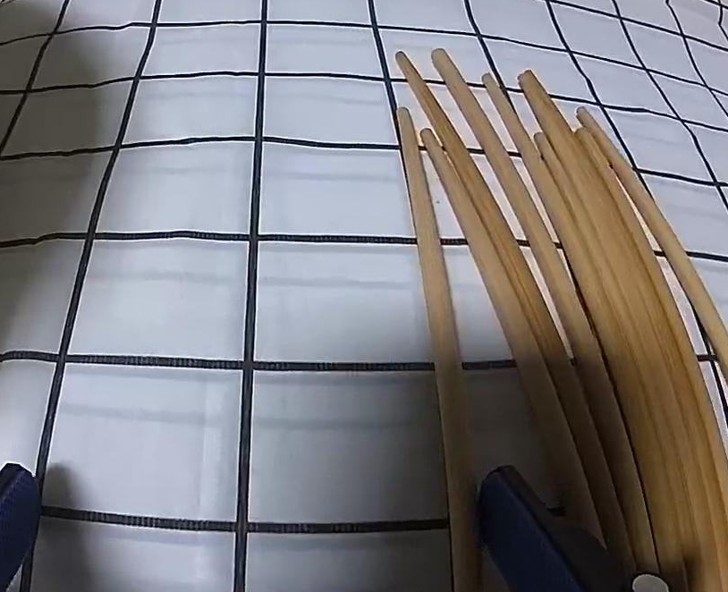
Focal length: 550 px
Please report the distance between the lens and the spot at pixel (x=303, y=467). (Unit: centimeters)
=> 11.8
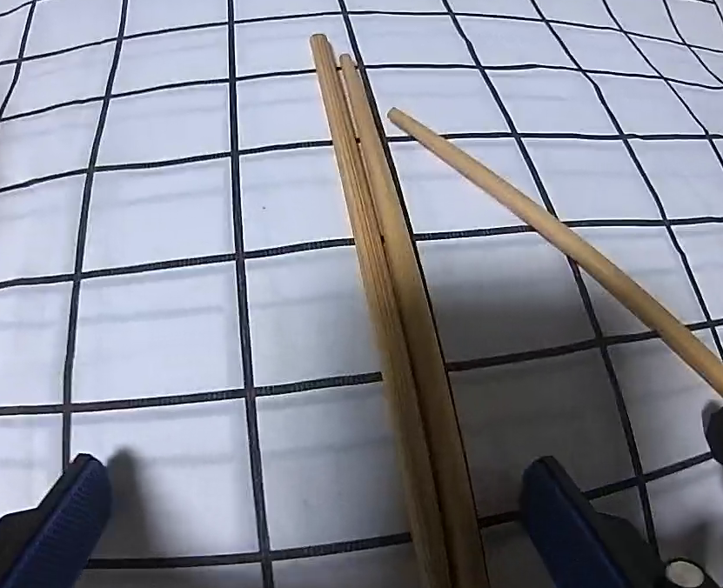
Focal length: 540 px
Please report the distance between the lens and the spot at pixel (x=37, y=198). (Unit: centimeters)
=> 14.7
